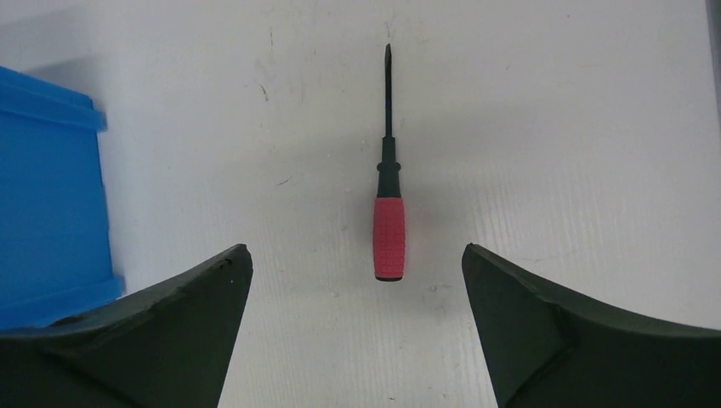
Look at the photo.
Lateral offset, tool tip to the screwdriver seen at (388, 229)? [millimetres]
From here, 19 mm right.

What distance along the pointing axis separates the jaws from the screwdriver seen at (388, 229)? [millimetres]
Around 61 mm to go.

